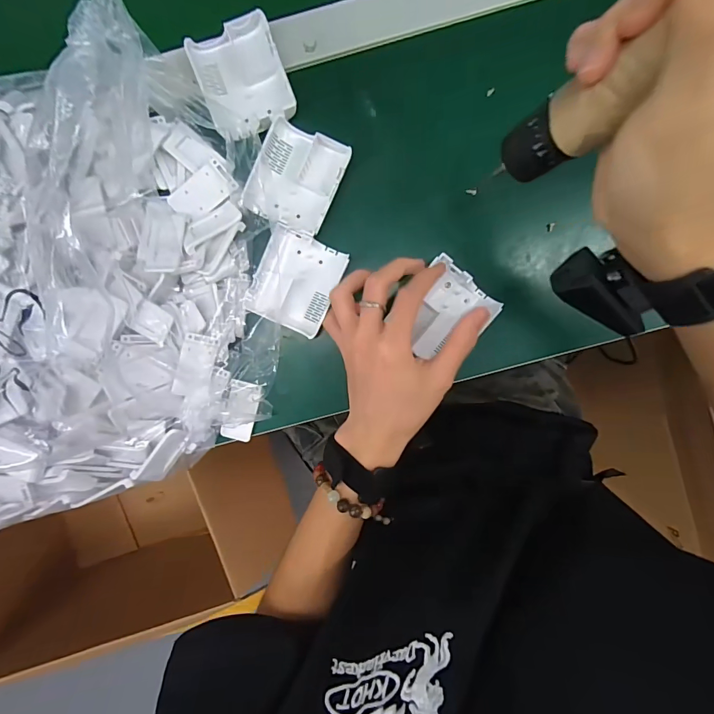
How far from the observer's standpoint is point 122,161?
1.018 ft

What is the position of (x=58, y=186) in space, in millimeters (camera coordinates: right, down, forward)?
(-236, -135, 300)

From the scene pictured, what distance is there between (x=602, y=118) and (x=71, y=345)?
36.7cm

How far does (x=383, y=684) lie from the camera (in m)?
0.20

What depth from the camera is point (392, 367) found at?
264mm

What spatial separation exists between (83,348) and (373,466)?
24.2 centimetres

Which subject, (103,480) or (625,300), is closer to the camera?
(625,300)

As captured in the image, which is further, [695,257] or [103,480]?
[103,480]

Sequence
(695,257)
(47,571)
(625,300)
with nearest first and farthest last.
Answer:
(695,257)
(625,300)
(47,571)

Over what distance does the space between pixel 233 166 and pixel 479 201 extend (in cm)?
22.1

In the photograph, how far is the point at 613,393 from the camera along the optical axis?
852 millimetres

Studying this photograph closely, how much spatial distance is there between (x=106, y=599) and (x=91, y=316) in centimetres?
122.1

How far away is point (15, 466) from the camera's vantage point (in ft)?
0.93

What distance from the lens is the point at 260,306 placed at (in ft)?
1.09

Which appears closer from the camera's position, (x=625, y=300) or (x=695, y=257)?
(x=695, y=257)

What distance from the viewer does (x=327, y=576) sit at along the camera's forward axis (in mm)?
301

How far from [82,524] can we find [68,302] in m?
1.06

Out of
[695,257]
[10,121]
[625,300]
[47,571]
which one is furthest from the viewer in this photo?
[47,571]

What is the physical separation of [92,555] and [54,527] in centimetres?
14.9

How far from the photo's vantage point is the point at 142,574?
117.9 cm

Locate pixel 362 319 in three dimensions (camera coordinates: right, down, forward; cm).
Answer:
(0.4, -2.7, 28.1)

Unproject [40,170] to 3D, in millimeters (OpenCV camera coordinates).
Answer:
(-244, -143, 293)

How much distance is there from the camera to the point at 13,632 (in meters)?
0.93
